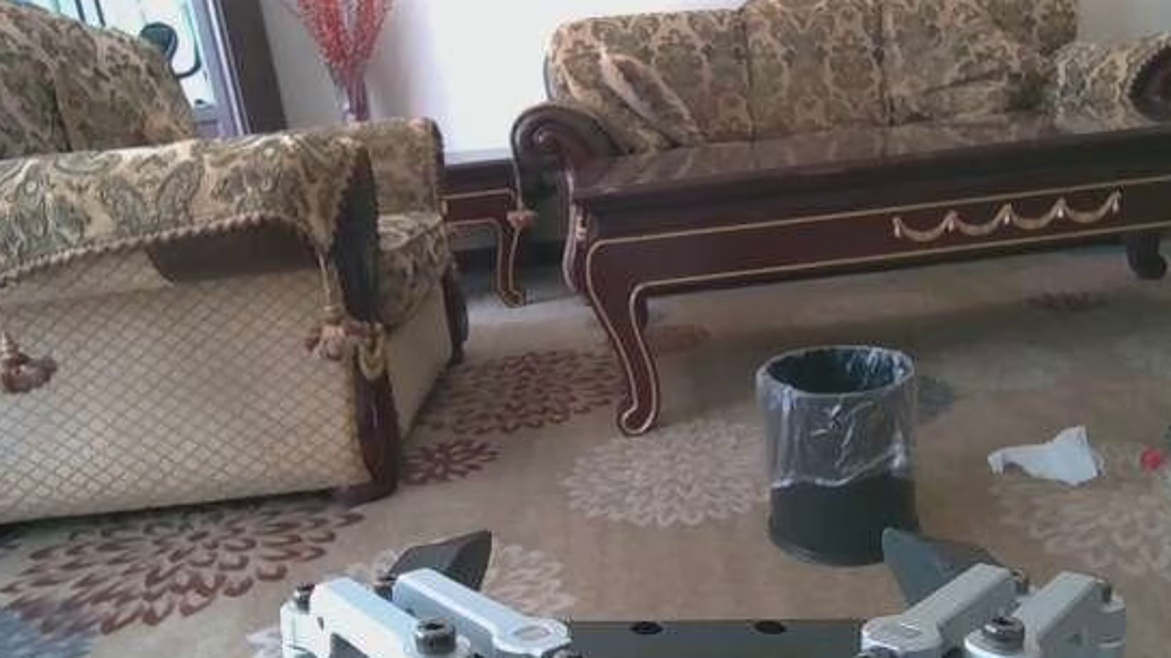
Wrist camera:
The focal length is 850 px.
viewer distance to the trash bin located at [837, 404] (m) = 1.15
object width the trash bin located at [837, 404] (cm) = 20
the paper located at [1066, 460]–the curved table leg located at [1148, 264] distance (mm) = 1385
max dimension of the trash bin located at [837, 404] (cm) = 33
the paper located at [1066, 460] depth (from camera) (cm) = 139
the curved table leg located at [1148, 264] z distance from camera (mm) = 2455
